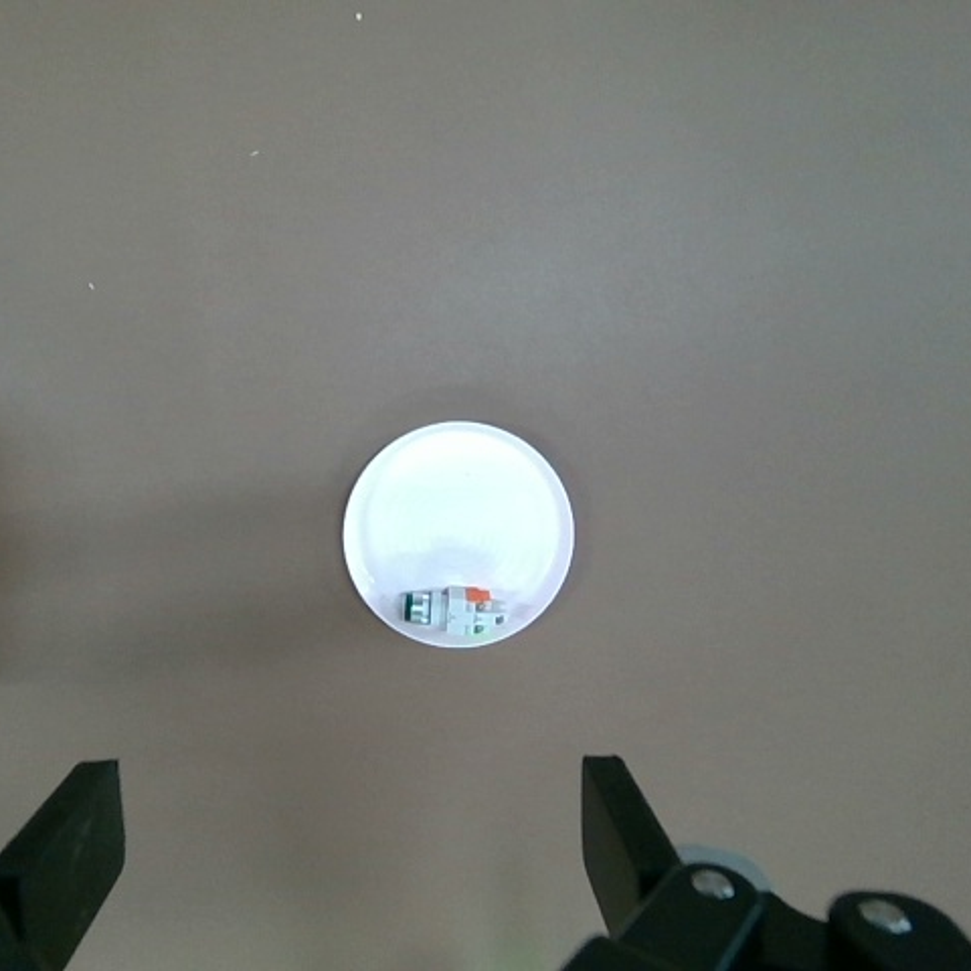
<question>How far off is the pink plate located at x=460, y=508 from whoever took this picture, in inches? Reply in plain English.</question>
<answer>Along the camera's viewing axis, the pink plate located at x=460, y=508 is 25.2 in out.</answer>
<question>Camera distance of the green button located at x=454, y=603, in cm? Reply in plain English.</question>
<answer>The green button located at x=454, y=603 is at a depth of 62.1 cm.</answer>
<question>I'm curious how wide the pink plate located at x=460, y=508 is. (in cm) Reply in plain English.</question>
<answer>For the pink plate located at x=460, y=508, the width is 18.6 cm.</answer>
